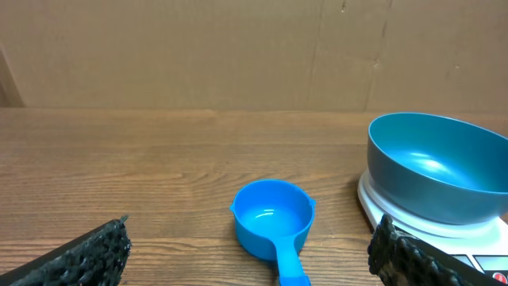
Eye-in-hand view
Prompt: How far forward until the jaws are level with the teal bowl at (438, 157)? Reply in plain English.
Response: 0.242 metres from the fingertips.

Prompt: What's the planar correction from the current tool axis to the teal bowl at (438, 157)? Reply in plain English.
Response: The sideways and vertical offset from the gripper's axis to the teal bowl at (438, 157) is 0.257 metres to the right and 0.103 metres down.

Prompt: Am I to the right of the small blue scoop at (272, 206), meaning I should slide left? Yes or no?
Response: no

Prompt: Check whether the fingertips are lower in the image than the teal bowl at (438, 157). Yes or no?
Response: Yes.

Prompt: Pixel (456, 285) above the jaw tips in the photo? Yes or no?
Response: No.

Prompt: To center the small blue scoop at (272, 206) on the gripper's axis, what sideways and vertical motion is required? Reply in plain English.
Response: The gripper should go 0.022 metres to the right and 0.139 metres down.

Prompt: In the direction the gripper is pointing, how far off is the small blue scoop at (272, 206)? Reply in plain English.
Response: I'd say 0.182 metres.

